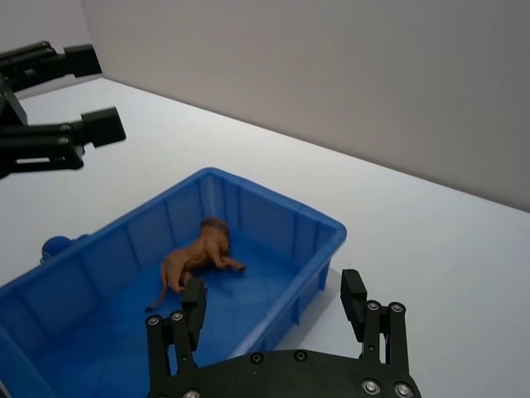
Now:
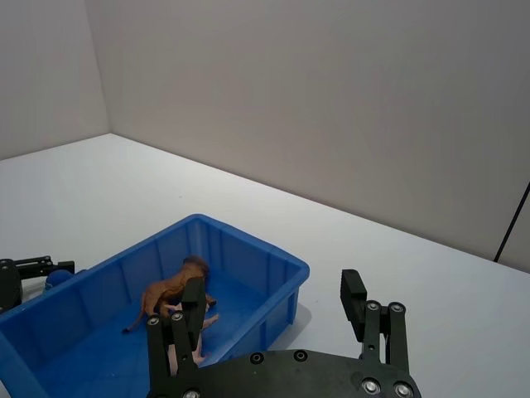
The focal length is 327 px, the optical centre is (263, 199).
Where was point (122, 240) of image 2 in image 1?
[126, 198]
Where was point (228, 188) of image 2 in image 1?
[240, 138]
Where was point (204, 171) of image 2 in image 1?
[212, 119]
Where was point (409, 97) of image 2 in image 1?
[463, 20]
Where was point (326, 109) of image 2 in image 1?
[355, 41]
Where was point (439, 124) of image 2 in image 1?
[498, 55]
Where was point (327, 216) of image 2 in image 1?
[353, 168]
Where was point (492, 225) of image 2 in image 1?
out of view
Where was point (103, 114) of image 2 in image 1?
hidden
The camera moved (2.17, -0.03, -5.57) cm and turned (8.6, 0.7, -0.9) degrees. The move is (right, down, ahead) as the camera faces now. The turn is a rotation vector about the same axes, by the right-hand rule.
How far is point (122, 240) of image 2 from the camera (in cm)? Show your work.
Match in image 1: (126, 198)
Lens distortion: small
Corrected for the turn = (126, 198) rotated by (-8.6, -0.7, 0.9) degrees = (119, 245)
Parallax in y = 245 − 240 = 5 px, too small to triangulate
Estimated depth ≈ 50.4 cm
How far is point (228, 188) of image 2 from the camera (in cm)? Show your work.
Match in image 1: (240, 138)
Lens distortion: small
Corrected for the turn = (240, 138) rotated by (-8.6, -0.7, 0.9) degrees = (237, 187)
Parallax in x = 237 − 228 = 9 px, too small to triangulate
Estimated depth ≈ 64.8 cm
